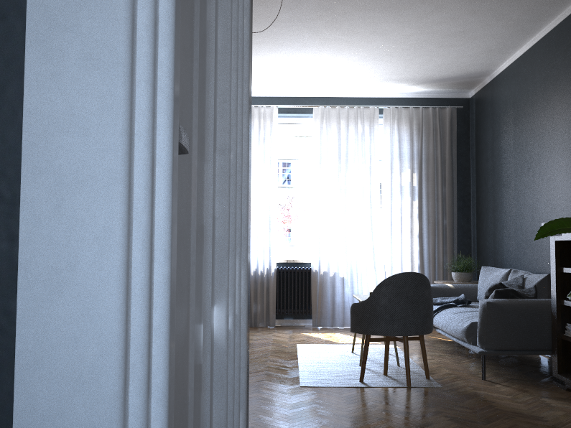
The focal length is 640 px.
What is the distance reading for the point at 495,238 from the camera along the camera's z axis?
720 cm

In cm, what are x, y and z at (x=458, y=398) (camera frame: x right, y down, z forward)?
(113, 120, 413)

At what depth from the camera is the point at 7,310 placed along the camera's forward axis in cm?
49

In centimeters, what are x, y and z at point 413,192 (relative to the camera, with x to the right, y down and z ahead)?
(160, -27, 796)

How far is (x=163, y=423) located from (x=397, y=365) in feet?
16.5

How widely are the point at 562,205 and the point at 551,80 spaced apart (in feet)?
3.77

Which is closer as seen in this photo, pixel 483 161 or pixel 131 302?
pixel 131 302

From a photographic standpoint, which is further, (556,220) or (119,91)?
(556,220)

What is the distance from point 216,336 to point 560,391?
3.74 m

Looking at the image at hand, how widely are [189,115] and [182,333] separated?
1.33 feet

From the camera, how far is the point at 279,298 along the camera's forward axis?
8117 mm

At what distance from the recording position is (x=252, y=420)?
3.60m

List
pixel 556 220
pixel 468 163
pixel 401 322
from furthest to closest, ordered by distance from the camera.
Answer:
1. pixel 468 163
2. pixel 401 322
3. pixel 556 220

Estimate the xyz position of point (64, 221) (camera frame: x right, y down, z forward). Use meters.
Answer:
(-0.16, 0.01, 0.47)

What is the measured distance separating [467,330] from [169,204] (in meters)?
4.85

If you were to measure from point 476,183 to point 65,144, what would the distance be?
26.0 feet

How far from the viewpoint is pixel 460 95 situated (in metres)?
8.23

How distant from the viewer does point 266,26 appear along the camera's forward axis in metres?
5.83

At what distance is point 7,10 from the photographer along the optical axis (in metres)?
0.51

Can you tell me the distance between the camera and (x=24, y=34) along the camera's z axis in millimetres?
506

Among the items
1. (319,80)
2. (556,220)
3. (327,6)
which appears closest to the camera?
(556,220)

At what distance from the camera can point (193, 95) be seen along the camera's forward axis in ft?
4.11

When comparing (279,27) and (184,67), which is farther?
(279,27)
